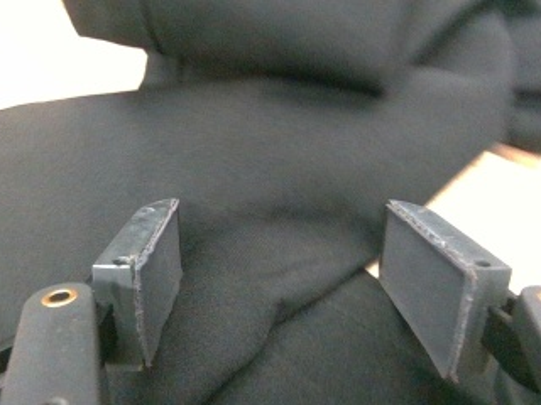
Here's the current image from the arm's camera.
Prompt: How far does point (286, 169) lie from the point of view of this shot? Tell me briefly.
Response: Depth: 110 mm.

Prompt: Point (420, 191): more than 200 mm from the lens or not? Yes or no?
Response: No

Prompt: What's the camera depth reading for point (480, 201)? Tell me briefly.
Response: About 127 mm from the camera.

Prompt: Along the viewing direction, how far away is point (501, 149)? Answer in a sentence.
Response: Point (501, 149) sits about 137 mm away.

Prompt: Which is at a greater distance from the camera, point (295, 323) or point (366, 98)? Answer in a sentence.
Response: It's point (366, 98).

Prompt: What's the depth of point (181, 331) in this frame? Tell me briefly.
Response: Around 90 mm.

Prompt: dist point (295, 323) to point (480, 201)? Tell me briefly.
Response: Straight line: 78 mm.

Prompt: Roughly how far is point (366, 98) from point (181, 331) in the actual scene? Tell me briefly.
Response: Approximately 95 mm.

